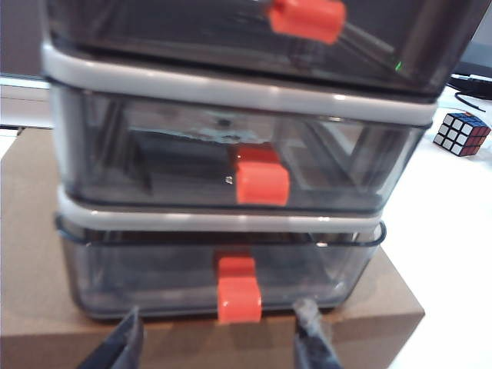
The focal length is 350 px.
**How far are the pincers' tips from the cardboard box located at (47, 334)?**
approx 91mm

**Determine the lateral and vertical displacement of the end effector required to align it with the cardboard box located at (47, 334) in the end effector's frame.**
left 75mm, down 43mm

